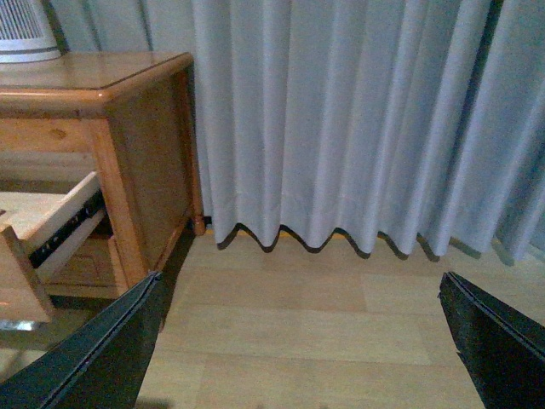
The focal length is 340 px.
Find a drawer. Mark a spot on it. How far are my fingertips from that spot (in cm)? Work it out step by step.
Where the fingertips would meet: at (299, 284), depth ≈ 10.0 cm
Drawer: at (21, 134), depth ≈ 47.7 cm
Forward = object depth − fingertip depth = 47.7 − 10.0 = 37.7 cm
Right of the fingertips ≈ -36.5 cm
Down from the fingertips ≈ -12.8 cm
Straight-line distance = √(forward² + right² + down²) = √(37.7² + (-36.5)² + (-12.8)²) = 54.0 cm
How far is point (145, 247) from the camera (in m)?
0.591
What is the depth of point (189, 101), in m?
0.790
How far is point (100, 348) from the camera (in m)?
0.070
